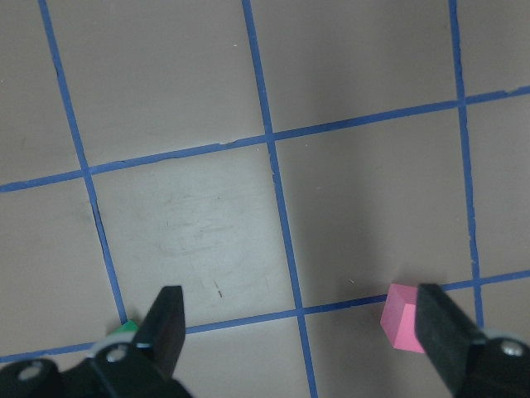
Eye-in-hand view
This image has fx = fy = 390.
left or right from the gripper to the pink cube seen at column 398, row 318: right
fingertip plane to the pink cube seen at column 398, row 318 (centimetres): 27.8
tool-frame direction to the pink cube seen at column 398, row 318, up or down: down
